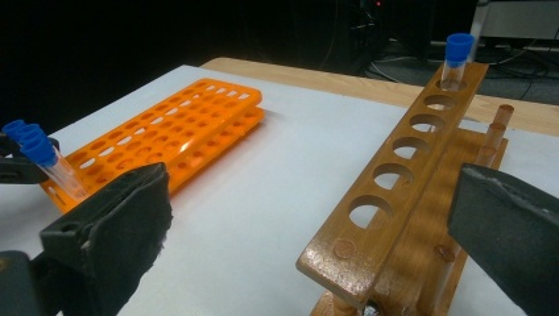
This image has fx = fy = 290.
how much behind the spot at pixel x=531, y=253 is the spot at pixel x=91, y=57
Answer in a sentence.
The distance from the camera to the spot at pixel x=91, y=57 exceeds that to the spot at pixel x=531, y=253 by 93.9 cm.
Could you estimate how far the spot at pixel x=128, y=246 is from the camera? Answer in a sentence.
The image puts the spot at pixel x=128, y=246 at a depth of 6.8 cm.
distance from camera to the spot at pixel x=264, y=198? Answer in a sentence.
The spot at pixel x=264, y=198 sits 28.9 cm from the camera.
